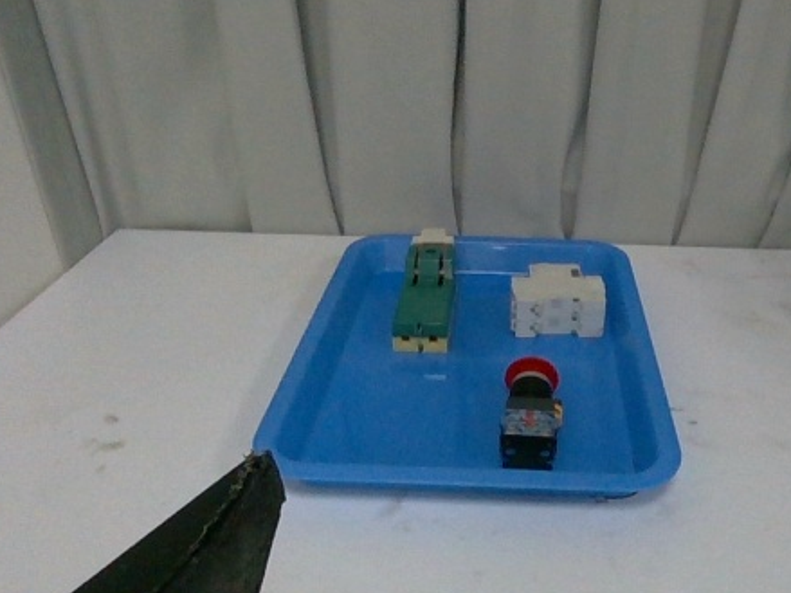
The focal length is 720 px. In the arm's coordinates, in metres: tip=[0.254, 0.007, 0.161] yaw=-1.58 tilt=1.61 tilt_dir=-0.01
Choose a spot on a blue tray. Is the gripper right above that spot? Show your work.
Blue tray: pixel (364, 413)
Going straight down, the gripper lands: below the picture
Gap right in the picture ≈ -0.097 m
Gap up in the picture ≈ 0.342 m
Picture right, in the arm's axes = (cos(yaw), sin(yaw)) = (cos(-1.58), sin(-1.58)) = (-0.009, -1.000)
Picture up, in the arm's axes = (-sin(yaw), cos(yaw)) = (1.000, -0.009)
Move = gap right · picture right + gap up · picture up = -0.097 · (-0.009, -1.000) + 0.342 · (1.000, -0.009) = (0.343, 0.094) m
Goal = tip + move = (0.254, 0.007) + (0.343, 0.094) = (0.597, 0.101) m
Distance to move = √(0.343² + 0.094²) = 0.356 m
Lined up (within 0.02 m)? 0.356 ≥ 0.02, so no
